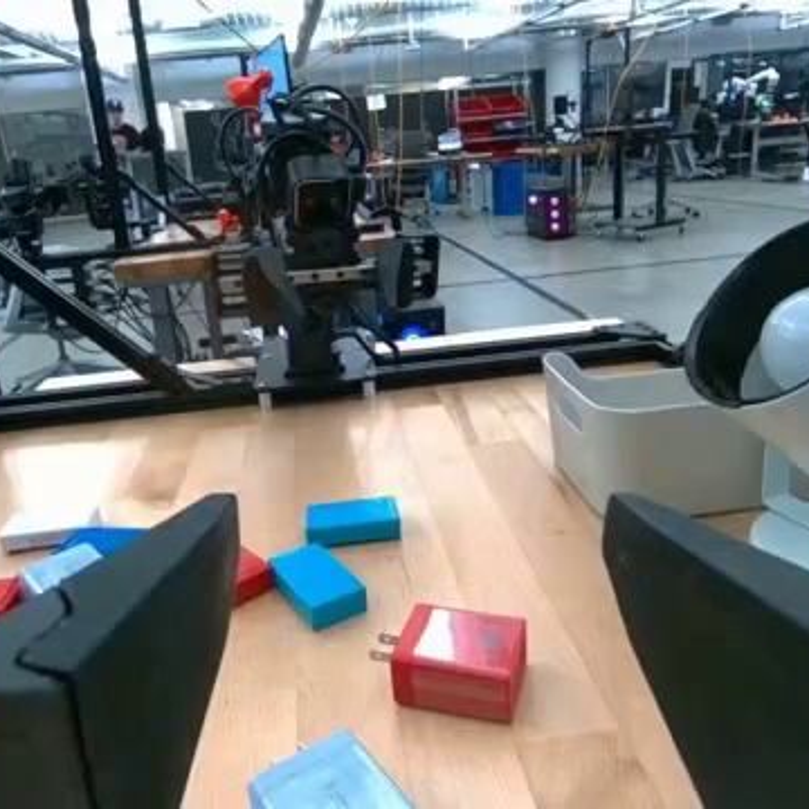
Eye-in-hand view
Can you tell me whether the gripper should move up or down in the image to get away from the red rectangular block at 255,571?
=> Up
which way should the gripper go, right or left, to line up with the red rectangular block at 255,571?
=> Left
In image terms, is the needed movement of the light-blue block at 317,585 to the left or to the right to align it with the gripper?
=> Right
For the gripper to back away from the light-blue block at 317,585, is the correct image-space direction up or down?
=> Up
